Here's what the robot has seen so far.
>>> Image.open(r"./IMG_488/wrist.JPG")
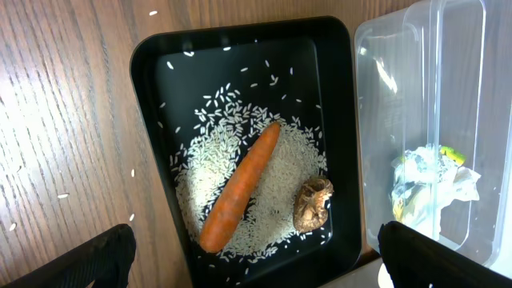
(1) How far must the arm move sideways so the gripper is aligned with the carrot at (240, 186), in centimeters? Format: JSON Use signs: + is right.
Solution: {"right_cm": -1.5}
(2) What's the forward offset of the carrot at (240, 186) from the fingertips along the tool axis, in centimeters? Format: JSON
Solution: {"value_cm": 12.6}
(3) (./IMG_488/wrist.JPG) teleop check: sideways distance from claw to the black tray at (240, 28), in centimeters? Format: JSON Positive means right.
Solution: {"right_cm": -1.3}
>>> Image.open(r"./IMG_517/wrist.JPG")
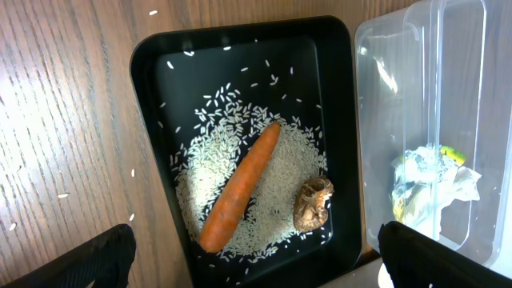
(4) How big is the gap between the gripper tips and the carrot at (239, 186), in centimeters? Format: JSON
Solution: {"value_cm": 14.2}
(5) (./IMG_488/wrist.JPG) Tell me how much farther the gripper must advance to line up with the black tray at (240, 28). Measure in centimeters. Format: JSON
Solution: {"value_cm": 14.5}
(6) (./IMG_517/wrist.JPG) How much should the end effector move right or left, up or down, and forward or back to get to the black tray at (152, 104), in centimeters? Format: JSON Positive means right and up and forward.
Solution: {"right_cm": -8.5, "up_cm": 0.9, "forward_cm": 13.2}
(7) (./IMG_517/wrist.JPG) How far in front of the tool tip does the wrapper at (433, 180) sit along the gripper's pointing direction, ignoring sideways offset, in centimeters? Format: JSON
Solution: {"value_cm": 19.6}
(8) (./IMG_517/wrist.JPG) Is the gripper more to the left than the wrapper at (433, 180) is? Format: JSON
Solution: {"value": true}
